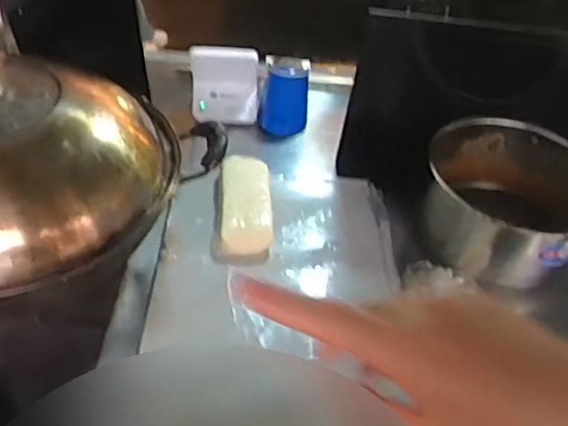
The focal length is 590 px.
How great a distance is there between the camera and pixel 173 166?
2.331 ft

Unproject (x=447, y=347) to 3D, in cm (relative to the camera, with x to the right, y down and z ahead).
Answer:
(7.0, 5.8, 25.1)

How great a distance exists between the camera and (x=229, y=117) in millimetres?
1003

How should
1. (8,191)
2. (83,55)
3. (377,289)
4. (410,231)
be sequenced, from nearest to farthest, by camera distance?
(8,191)
(377,289)
(410,231)
(83,55)

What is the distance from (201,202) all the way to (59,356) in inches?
11.13

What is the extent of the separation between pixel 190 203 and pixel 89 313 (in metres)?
0.22

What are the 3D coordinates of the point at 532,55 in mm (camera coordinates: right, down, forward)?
(423, -268, 984)

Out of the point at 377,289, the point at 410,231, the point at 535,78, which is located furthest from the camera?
the point at 535,78

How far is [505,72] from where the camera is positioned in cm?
110.2

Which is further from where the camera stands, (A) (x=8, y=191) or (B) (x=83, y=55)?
(B) (x=83, y=55)

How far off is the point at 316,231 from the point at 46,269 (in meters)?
0.39

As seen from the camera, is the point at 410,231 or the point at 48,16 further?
the point at 48,16

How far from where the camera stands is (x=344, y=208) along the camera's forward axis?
882 millimetres

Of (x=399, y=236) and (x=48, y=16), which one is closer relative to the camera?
(x=399, y=236)

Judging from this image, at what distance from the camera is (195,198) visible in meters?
0.87

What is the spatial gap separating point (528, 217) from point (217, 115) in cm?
52.6

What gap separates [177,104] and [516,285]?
0.64 meters

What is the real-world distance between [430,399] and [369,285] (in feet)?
1.81

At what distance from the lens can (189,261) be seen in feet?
2.59

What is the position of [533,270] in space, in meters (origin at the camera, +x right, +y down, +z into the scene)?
(0.331, 0.076, 0.766)

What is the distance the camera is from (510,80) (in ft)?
3.58

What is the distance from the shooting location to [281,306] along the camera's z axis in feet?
0.86

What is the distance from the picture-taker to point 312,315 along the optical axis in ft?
0.85
